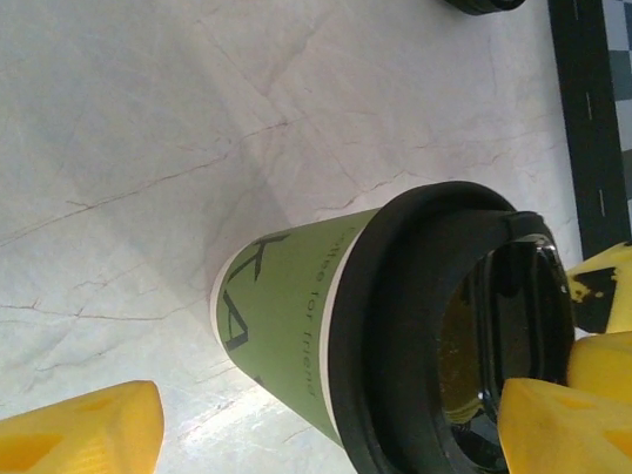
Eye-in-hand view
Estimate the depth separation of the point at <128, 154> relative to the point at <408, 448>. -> 3.0 inches
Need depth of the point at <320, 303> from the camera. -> 4.7 inches
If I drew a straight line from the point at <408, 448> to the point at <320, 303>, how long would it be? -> 1.6 inches
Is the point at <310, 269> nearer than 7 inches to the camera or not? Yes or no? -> Yes
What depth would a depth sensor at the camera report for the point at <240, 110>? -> 8.2 inches
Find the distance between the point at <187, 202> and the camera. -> 7.6 inches
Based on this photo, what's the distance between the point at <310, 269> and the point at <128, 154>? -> 3.8 inches
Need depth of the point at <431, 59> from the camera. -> 11.3 inches
